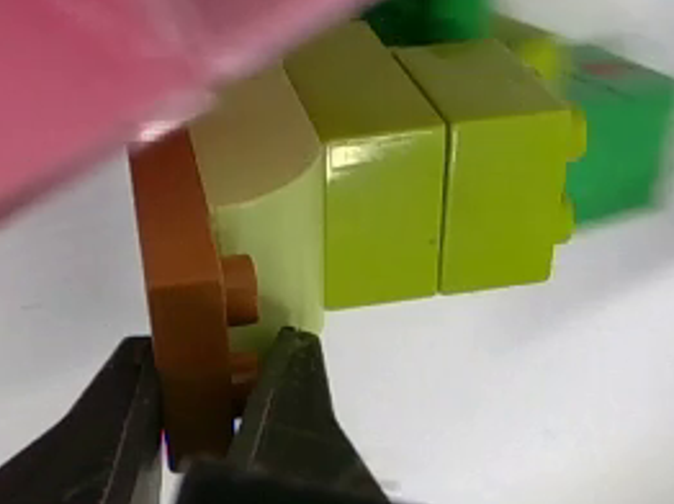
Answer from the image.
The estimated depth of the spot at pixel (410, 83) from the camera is 16.6 cm.
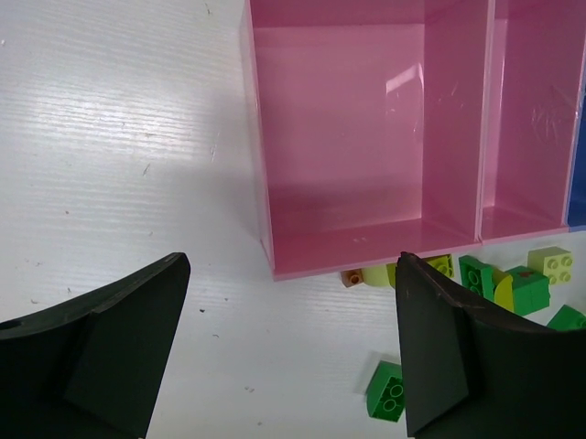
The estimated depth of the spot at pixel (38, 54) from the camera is 23.4 cm.
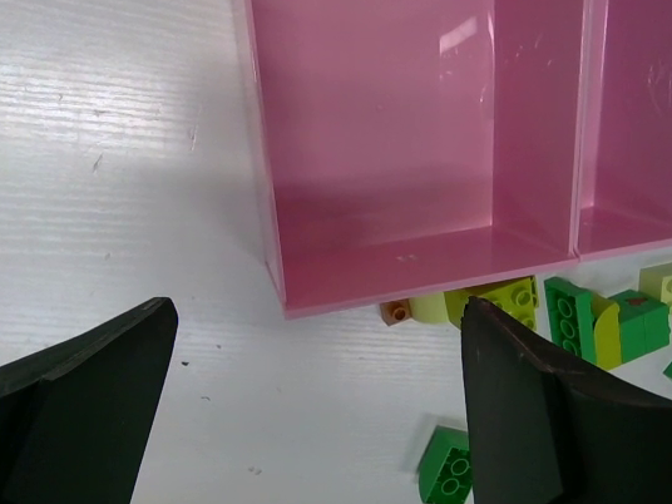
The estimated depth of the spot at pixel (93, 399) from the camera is 9.9 cm.
